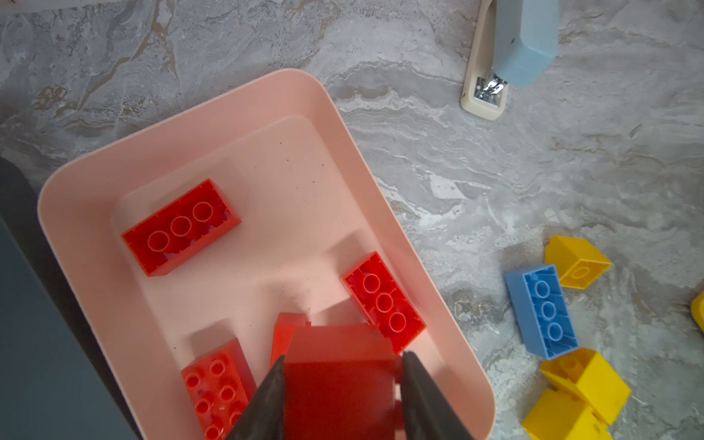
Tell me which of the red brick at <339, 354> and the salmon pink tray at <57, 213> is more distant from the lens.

salmon pink tray

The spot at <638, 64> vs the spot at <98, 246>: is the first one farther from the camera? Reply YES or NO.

YES

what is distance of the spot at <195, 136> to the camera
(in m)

0.176

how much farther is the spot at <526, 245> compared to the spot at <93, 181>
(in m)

0.070

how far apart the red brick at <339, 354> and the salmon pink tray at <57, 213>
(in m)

0.185

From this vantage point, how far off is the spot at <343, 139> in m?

0.181

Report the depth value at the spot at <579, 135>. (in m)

0.255

